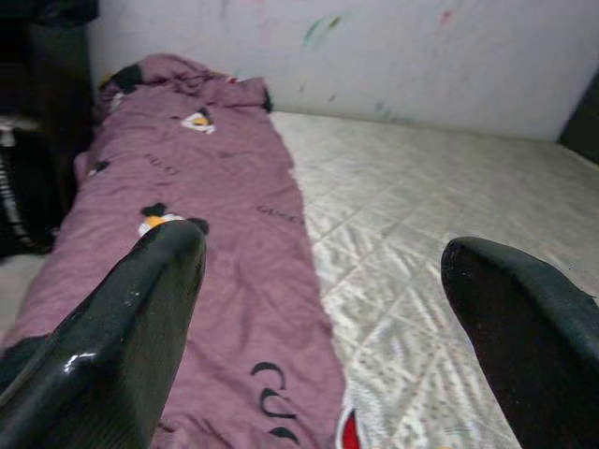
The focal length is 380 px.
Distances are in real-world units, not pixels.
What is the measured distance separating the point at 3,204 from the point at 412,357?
3.362 ft

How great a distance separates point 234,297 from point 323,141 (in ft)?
2.393

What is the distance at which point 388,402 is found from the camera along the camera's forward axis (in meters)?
0.481

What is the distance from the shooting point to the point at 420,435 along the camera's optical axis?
17.83 inches

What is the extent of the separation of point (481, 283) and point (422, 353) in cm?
52.4

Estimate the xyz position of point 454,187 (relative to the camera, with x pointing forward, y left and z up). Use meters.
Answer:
(1.062, -0.427, 0.100)

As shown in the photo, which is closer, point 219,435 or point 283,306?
point 219,435

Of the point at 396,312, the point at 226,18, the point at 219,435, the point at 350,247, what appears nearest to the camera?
the point at 219,435

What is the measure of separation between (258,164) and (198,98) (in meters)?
0.372

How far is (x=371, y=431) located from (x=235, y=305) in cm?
23.6

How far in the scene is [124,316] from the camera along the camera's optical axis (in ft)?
0.199

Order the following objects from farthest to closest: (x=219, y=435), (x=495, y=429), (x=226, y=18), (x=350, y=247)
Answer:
(x=226, y=18) > (x=350, y=247) > (x=495, y=429) > (x=219, y=435)

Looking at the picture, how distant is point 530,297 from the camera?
68 millimetres

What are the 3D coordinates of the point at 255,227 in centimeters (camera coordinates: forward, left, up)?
(69.8, 8.7, -0.8)

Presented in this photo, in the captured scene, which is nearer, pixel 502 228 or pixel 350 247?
pixel 350 247

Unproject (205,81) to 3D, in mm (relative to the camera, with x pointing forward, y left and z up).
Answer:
(1157, 297, 434)

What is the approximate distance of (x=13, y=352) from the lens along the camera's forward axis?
1.444 ft

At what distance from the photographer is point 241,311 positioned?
523mm

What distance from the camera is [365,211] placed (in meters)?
0.861

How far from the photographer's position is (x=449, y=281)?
0.098m

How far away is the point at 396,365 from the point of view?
0.530 meters

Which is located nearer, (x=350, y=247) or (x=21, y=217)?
(x=350, y=247)

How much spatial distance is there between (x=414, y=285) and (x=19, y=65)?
933 millimetres
